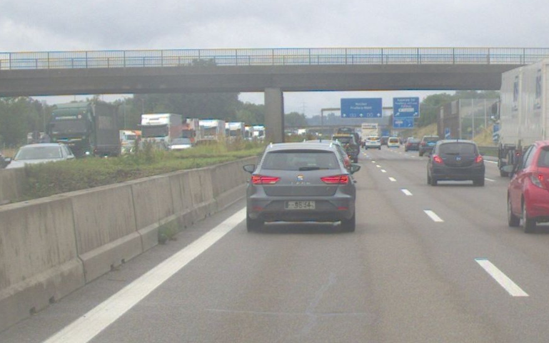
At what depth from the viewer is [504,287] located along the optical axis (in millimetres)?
21290

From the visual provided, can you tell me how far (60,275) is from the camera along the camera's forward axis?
741 inches

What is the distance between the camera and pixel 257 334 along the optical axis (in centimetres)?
1638

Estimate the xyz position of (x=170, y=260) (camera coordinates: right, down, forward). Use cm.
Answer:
(-122, 104, 2528)

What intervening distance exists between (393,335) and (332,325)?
0.86m

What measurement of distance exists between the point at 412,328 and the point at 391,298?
3.04 meters

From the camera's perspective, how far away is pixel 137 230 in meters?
25.3

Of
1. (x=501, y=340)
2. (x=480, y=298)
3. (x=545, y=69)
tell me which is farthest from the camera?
(x=545, y=69)

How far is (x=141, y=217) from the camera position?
85.1 ft

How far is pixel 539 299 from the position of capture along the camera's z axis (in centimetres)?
1967

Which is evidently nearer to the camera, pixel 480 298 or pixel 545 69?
pixel 480 298

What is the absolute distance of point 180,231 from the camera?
98.4ft

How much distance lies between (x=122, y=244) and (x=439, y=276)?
3487mm

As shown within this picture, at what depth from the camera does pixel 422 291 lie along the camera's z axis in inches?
819

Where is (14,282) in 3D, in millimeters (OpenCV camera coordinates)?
(-1987, 846, 16452)

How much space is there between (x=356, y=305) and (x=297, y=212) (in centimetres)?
1303

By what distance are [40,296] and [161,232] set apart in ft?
33.4

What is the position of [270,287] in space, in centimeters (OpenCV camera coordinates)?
(-4, 114, 2118)

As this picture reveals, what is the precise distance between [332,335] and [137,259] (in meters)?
8.53

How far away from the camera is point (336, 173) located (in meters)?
31.9

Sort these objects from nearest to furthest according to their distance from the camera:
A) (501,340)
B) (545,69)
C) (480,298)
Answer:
(501,340), (480,298), (545,69)
